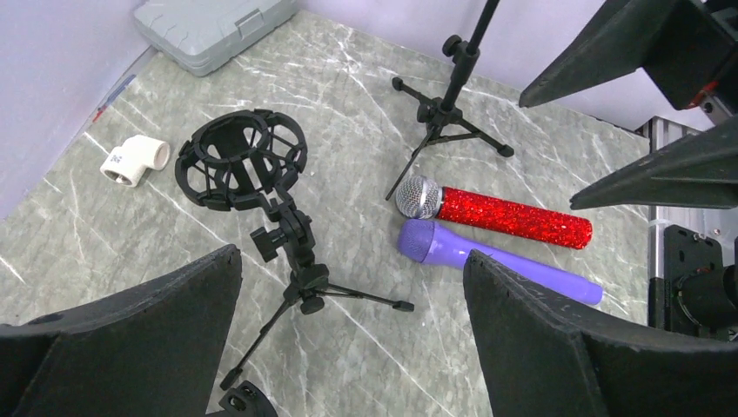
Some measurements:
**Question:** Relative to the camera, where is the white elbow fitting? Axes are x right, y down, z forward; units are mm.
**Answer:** (-250, -63, 412)

